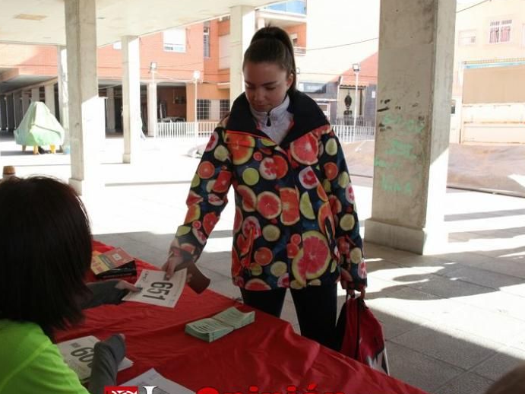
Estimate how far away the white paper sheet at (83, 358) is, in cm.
170.8
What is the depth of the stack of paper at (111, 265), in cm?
262.1
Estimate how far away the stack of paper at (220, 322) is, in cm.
191.6
